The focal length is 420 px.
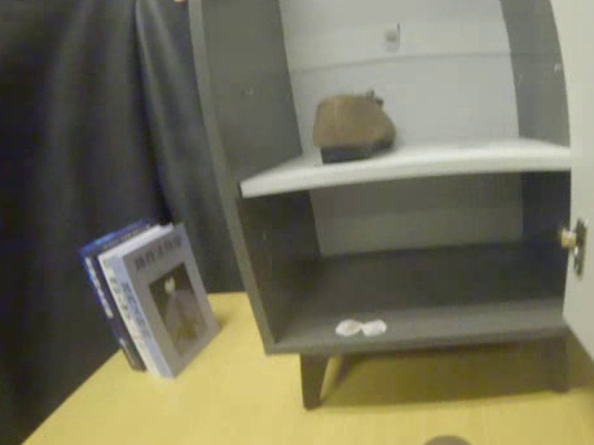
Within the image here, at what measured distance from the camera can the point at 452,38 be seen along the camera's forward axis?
576 mm

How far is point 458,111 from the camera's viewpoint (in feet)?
1.981

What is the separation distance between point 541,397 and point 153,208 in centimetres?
90.1

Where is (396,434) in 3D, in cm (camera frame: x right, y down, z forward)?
(10.6, 27.2, 41.2)

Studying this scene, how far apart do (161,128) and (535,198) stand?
0.799 meters

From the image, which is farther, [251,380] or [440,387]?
[251,380]

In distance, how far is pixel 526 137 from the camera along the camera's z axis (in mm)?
541

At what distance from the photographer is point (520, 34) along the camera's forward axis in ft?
1.565

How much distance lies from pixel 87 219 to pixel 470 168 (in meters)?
0.778

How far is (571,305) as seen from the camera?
0.358m

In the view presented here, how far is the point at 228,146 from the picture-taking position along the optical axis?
0.409m

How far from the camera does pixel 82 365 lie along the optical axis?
802 millimetres

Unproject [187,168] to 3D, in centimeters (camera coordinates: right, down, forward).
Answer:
(-25.5, -15.0, 96.0)

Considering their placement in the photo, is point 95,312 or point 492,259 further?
point 95,312

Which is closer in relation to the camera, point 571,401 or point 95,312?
point 571,401

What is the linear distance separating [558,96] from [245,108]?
0.338 metres

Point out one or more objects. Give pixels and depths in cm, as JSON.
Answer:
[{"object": "shoe cabinet", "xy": [233, 133], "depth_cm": 42.3}]

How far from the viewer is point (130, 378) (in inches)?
26.38
